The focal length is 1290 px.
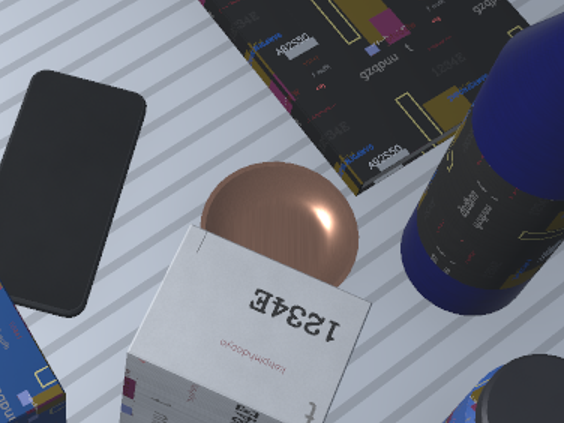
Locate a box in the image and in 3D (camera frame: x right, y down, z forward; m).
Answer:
(234, 371), at (-0.020, 0.067, 0.538)

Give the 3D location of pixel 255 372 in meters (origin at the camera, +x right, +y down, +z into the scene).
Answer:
(-0.011, 0.067, 0.539)

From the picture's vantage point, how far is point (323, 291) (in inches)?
22.01

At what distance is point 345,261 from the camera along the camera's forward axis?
2.379 ft

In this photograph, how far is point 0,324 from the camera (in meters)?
0.509

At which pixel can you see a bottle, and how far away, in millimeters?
[554,123], 564 millimeters

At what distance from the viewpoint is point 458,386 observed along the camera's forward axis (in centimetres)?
72.0

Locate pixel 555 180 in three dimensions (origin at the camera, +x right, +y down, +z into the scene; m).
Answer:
(0.123, -0.014, 0.589)

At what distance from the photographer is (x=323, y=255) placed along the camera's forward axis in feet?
2.419

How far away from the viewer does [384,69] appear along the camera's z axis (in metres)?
0.783

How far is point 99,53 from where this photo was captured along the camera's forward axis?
30.68 inches

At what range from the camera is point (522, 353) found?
0.734 m
